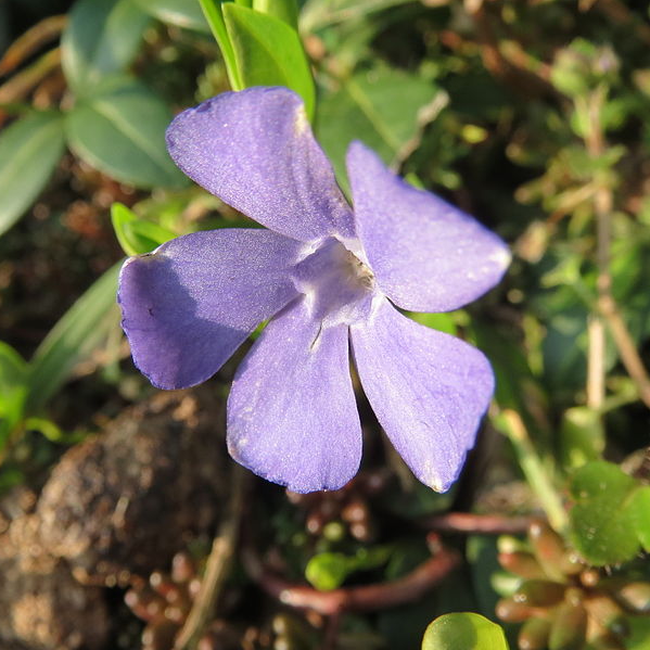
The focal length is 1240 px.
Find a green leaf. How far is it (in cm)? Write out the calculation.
Position in the image: (74, 339)
Edge pixels: (25, 410), (122, 264)
Size in the image = √((122 − 25)² + (410 − 264)²) = 175 px
Real size ≈ 1.6 cm
Distance = focal length × real size ÷ size in the image = 1240 × 1.6 ÷ 175 = 11.3 cm
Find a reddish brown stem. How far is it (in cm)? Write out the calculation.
Position in the image: (353, 594)
Edge pixels: (264, 589), (444, 578)
Size in the image = √((444 − 264)² + (589 − 578)²) = 180 px
Real size ≈ 1.5 cm
Distance = focal length × real size ÷ size in the image = 1240 × 1.5 ÷ 180 = 10.3 cm
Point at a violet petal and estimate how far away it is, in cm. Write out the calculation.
Position in the image: (422, 391)
Edge pixels: (377, 300), (459, 471)
Size in the image = √((459 − 377)² + (471 − 300)²) = 190 px
Real size ≈ 1.2 cm
Distance = focal length × real size ÷ size in the image = 1240 × 1.2 ÷ 190 = 7.8 cm
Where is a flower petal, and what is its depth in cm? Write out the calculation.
Position in the image: (297, 405)
Edge pixels: (293, 305), (300, 492)
Size in the image = √((300 − 293)² + (492 − 305)²) = 187 px
Real size ≈ 1.3 cm
Distance = focal length × real size ÷ size in the image = 1240 × 1.3 ÷ 187 = 8.6 cm
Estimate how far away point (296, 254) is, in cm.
8.6
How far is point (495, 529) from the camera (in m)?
0.102
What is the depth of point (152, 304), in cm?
8.1
